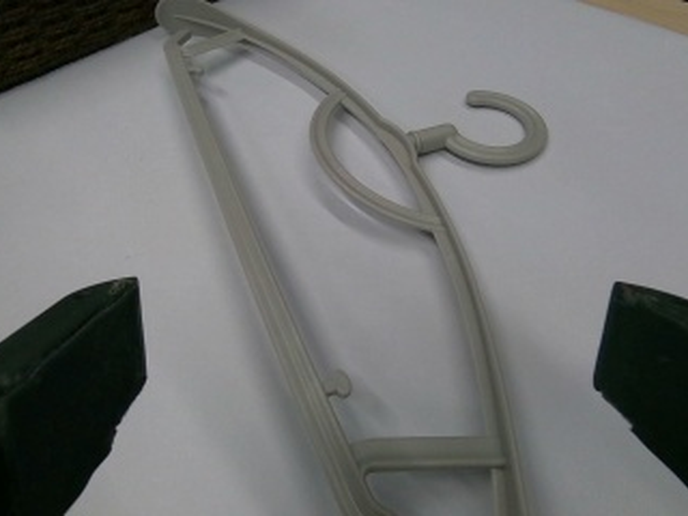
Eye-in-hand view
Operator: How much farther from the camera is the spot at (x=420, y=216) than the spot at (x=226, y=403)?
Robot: 49 millimetres behind.
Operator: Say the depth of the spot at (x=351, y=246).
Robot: It's roughly 228 millimetres from the lens.
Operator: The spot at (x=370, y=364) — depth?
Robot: Its depth is about 192 millimetres.
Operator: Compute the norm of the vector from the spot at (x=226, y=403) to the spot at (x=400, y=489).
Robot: roughly 73 millimetres
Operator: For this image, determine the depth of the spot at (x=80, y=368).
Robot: It's 66 millimetres away.
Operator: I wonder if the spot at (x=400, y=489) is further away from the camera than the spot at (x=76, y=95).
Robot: no
